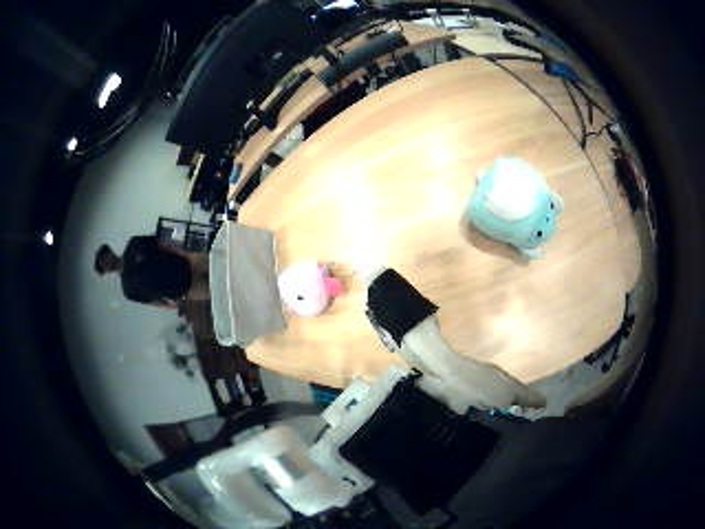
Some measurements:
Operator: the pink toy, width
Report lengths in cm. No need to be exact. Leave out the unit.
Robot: 11
